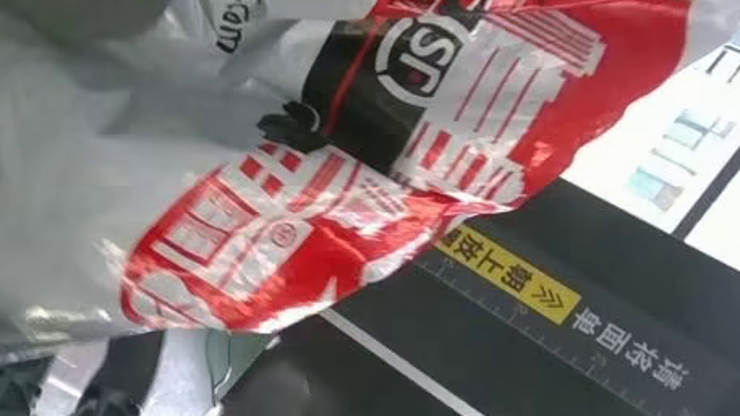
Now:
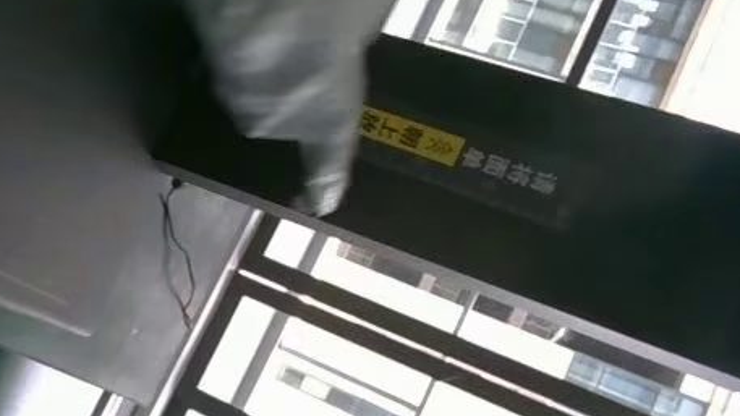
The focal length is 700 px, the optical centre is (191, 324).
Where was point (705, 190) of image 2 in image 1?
out of view
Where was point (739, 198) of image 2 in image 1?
out of view
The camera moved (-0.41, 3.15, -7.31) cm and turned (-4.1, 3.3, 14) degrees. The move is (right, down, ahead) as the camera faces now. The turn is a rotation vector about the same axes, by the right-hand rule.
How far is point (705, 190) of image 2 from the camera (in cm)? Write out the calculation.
In image 1: out of view, so can't triangulate
Depth ~ 40.1 cm
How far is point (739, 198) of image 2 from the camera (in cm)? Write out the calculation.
In image 1: out of view, so can't triangulate
Depth ~ 39.5 cm
